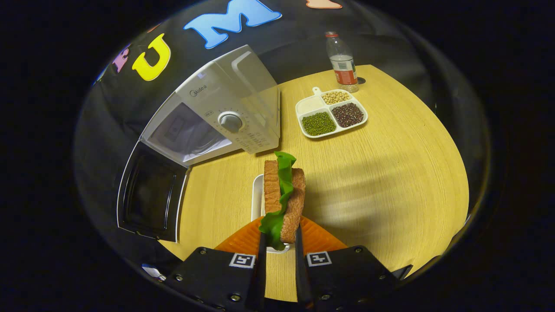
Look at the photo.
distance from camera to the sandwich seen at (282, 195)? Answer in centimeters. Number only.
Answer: 11.6
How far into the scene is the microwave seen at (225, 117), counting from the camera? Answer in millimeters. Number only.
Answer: 210
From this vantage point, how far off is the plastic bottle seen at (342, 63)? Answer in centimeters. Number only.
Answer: 22.0
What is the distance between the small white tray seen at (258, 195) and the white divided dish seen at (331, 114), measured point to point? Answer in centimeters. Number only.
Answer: 24.9
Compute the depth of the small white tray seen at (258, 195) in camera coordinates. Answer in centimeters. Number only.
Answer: 24.3
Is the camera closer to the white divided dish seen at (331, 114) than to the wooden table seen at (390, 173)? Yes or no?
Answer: No.
